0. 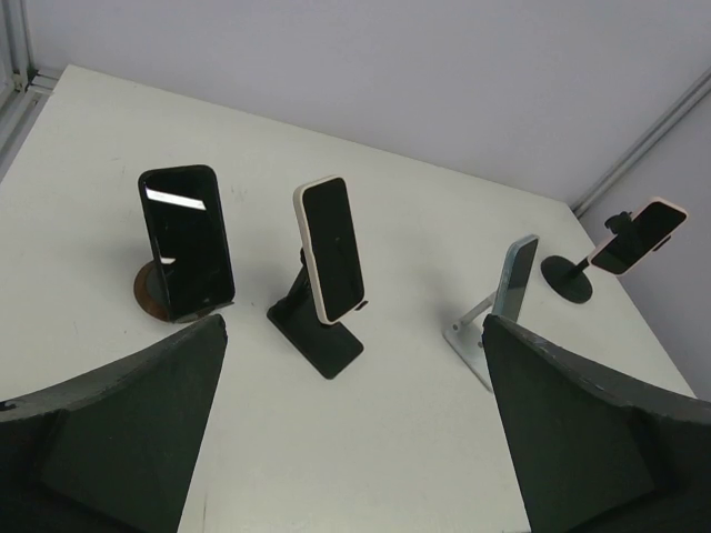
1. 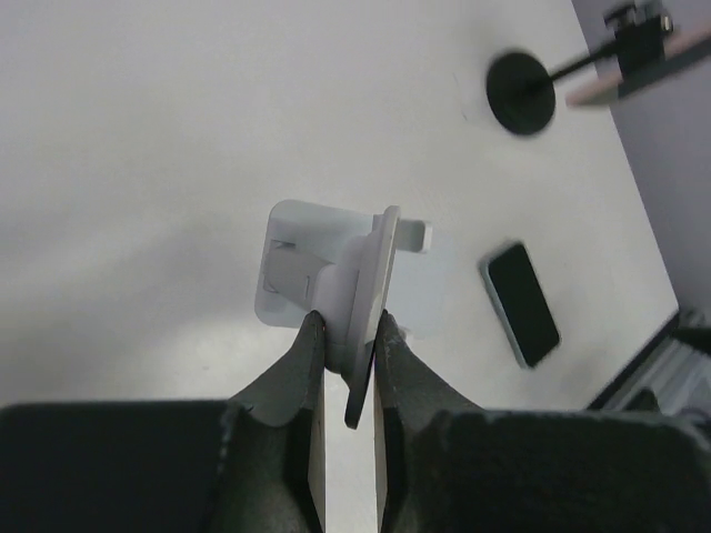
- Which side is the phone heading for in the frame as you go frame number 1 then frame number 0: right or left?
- left
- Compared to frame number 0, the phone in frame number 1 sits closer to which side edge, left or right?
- right
